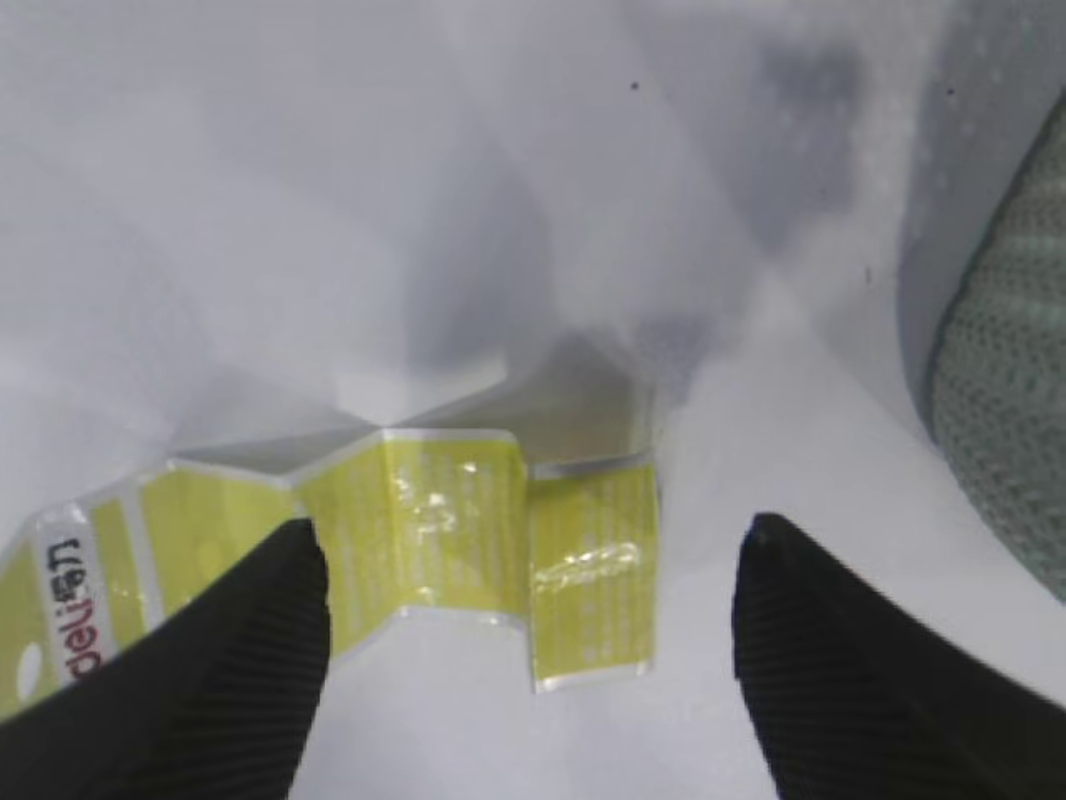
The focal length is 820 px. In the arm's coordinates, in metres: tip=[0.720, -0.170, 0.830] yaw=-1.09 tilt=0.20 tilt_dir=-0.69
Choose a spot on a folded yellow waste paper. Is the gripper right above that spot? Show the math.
Folded yellow waste paper: pixel (452, 519)
Going straight down, the gripper lands at: (514, 503)
Gap right in the image ≈ -0.009 m
Gap up in the image ≈ -0.012 m
Image right, in the arm's axes = (cos(yaw), sin(yaw)) = (cos(-1.09), sin(-1.09)) = (0.462, -0.887)
Image up, in the arm's axes = (-sin(yaw), cos(yaw)) = (0.887, 0.462)
Move = gap right · image right + gap up · image up = -0.009 · (0.462, -0.887) + (-0.012) · (0.887, 0.462) = (-0.015, 0.002) m
New position = tip + move = (0.720, -0.170) + (-0.015, 0.002) = (0.705, -0.168) m
Length of the move = √((-0.015)² + 0.002²) = 0.015 m
Lined up (within 0.02 m)? 0.015 < 0.02, so yes
